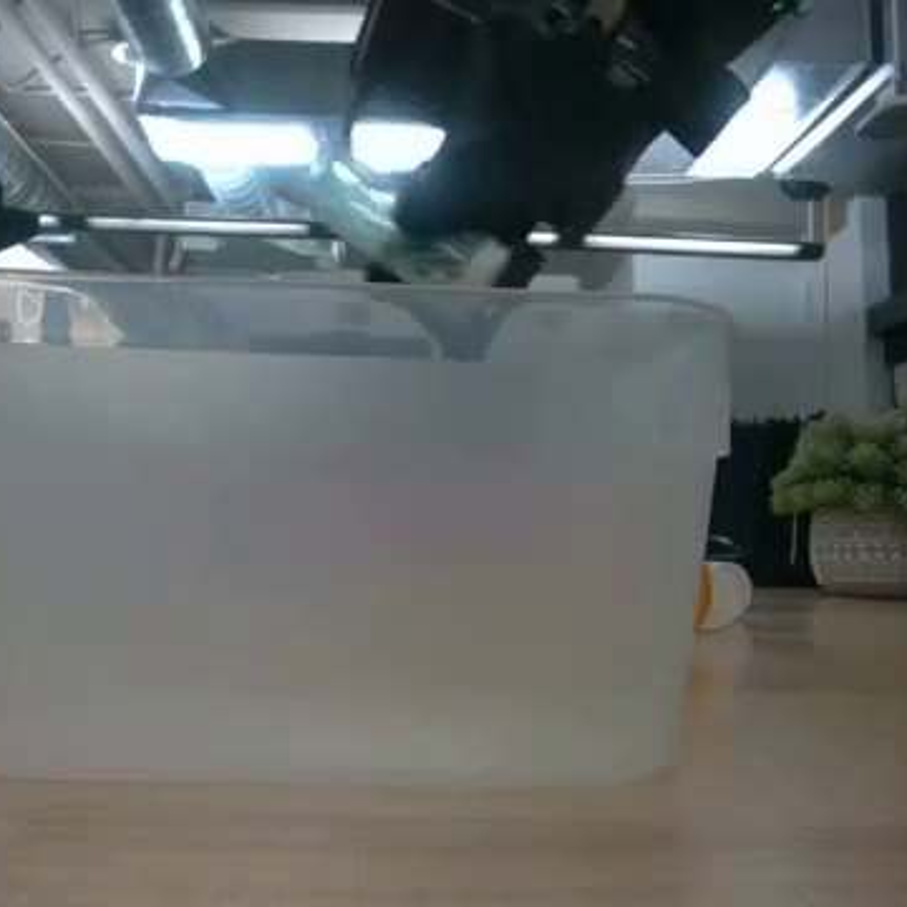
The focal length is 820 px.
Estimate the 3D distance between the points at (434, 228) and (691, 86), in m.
0.18
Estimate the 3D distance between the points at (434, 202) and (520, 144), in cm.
3.9
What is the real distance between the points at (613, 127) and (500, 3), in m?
0.05
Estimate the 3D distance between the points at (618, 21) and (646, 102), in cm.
5.7
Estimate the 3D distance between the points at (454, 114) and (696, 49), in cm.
10.7
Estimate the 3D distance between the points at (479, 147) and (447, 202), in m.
0.02
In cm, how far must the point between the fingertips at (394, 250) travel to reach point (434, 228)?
1.5
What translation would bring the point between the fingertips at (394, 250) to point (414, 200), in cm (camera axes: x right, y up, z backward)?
0.6, 1.2, 0.9
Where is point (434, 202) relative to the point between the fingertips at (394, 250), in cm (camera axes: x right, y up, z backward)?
1.2, 1.1, 0.8
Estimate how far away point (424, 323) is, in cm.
35.2
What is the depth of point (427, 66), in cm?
30.5
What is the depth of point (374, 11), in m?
0.29
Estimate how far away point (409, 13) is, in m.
0.29
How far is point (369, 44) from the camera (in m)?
0.30
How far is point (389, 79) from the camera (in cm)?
31.2
